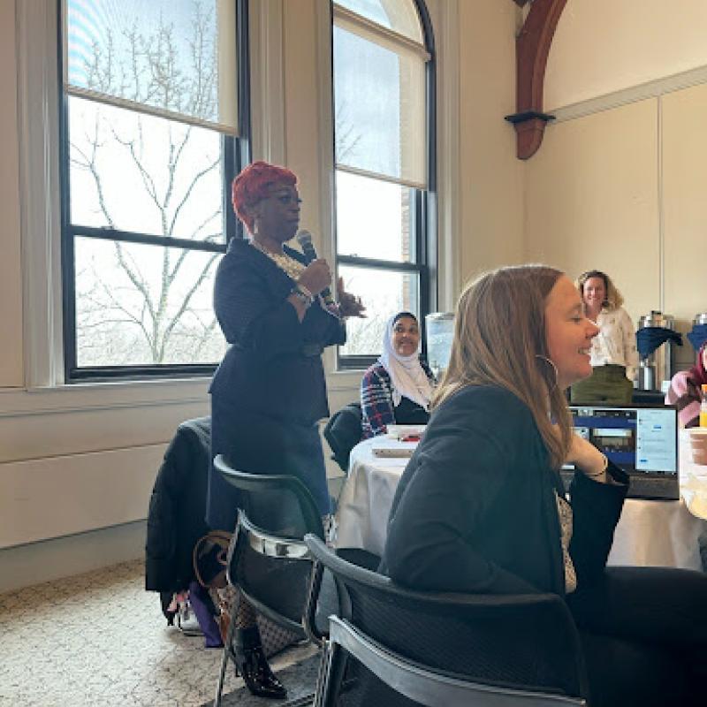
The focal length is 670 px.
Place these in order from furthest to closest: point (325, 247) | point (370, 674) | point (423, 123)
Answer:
1. point (423, 123)
2. point (325, 247)
3. point (370, 674)

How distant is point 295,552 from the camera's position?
138 centimetres

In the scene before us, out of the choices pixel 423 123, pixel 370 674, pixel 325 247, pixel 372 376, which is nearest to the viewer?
pixel 370 674

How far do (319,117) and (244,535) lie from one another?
3215 millimetres

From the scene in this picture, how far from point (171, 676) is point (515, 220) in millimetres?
4736

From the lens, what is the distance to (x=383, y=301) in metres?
4.83

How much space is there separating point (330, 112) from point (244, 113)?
64cm

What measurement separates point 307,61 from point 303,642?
3323mm

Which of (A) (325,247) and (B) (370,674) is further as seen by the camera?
(A) (325,247)

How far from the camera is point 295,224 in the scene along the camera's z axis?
2070 millimetres

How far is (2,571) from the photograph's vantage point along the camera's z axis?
2840 mm

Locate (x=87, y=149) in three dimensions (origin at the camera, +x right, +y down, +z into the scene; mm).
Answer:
(-1291, -990, 3252)

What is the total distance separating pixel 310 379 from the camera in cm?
197

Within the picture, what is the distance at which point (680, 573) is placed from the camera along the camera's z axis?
134 cm

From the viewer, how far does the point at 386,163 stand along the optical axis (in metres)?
4.75

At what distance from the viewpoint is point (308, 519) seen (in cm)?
138

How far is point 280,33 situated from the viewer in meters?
3.91

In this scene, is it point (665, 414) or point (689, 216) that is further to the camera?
point (689, 216)

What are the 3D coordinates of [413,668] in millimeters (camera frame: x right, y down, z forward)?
(74, 392, 833)

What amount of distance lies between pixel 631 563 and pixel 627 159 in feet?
14.8

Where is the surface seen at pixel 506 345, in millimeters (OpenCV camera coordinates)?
(236, -13, 1027)

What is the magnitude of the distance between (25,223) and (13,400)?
77cm
